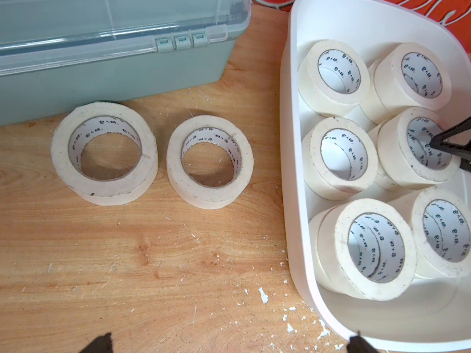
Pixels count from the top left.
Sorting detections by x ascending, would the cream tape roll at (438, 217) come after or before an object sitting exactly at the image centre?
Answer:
After.
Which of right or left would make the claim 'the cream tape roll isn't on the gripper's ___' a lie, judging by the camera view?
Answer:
Right.
